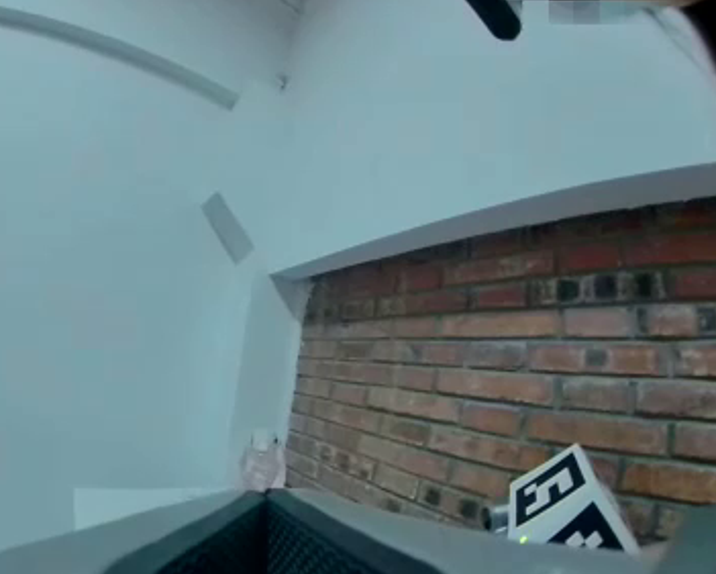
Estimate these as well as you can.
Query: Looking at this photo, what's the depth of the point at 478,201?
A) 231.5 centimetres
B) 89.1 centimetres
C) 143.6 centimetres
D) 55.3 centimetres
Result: D) 55.3 centimetres
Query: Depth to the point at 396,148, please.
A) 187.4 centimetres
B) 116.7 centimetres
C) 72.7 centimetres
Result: C) 72.7 centimetres
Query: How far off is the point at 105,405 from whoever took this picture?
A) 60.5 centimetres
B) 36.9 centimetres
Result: A) 60.5 centimetres
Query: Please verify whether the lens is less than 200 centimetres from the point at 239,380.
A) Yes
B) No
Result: A) Yes
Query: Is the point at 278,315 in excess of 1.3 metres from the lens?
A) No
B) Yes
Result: A) No
